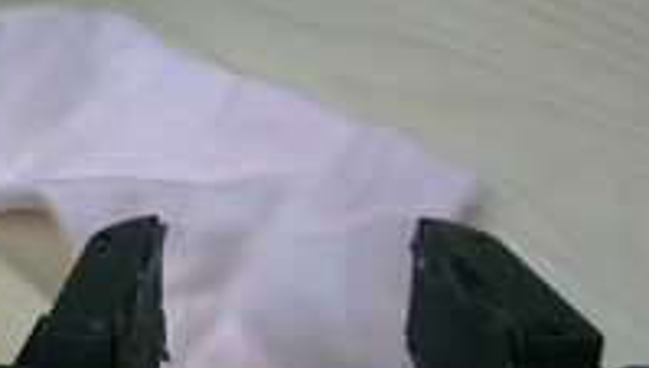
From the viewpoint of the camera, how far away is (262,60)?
0.678 feet

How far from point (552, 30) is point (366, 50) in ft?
0.165

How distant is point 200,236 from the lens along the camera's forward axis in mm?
175

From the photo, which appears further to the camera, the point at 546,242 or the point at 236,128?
the point at 236,128

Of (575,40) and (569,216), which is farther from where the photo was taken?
(575,40)

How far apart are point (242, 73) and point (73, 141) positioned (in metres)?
0.052

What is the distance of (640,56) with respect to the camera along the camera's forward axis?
0.201 meters

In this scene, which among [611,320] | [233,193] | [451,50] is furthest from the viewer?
[451,50]

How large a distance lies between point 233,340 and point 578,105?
0.107 m

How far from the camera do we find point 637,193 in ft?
0.586

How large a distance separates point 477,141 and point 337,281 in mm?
53

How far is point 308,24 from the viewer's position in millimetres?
213

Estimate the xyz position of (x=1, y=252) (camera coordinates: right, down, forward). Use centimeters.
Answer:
(-8.4, 1.8, 17.4)

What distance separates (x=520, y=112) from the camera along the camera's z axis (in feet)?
0.633

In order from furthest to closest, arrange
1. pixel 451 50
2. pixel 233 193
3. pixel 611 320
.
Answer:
pixel 451 50, pixel 233 193, pixel 611 320

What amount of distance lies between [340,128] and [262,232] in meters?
0.037

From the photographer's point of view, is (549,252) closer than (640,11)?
Yes

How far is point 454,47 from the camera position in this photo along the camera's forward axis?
20.6 centimetres

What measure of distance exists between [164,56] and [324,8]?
0.050 metres

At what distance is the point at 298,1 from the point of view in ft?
0.717

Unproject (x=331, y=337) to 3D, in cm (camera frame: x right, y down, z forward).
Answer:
(0.1, 3.5, 16.0)

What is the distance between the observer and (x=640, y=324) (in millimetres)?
161

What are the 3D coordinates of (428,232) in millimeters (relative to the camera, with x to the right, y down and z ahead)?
(15, 7, 105)
